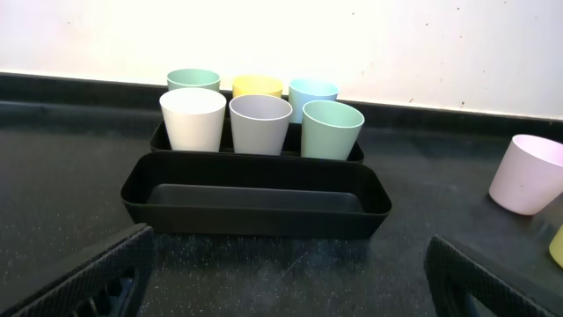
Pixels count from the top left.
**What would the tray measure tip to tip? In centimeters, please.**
26.4 cm

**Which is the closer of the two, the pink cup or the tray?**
The tray

